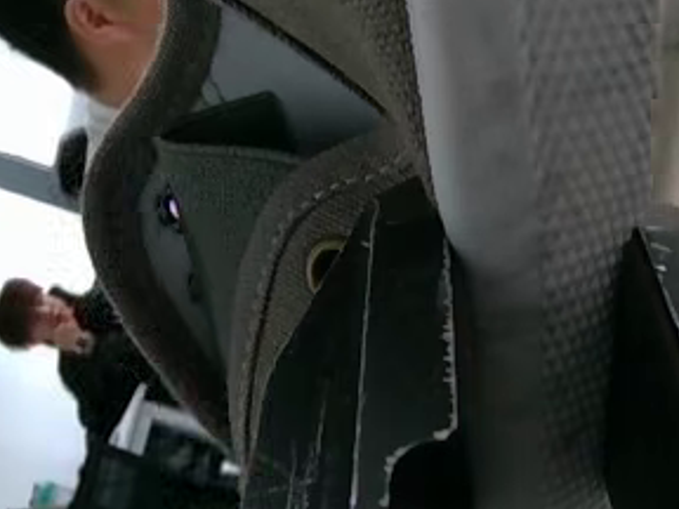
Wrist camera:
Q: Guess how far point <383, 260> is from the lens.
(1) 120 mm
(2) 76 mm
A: (2)
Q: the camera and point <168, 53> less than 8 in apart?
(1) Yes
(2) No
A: (1)
